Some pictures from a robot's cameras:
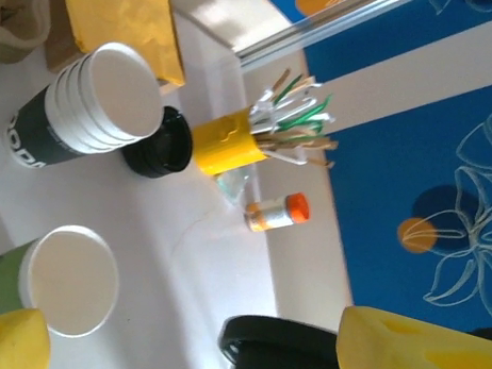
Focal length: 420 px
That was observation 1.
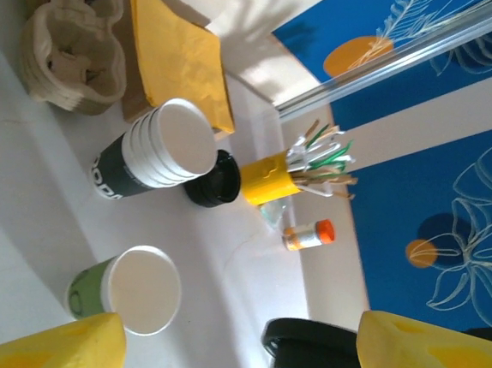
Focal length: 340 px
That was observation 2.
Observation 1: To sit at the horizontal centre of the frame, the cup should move right.
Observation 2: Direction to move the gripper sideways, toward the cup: left.
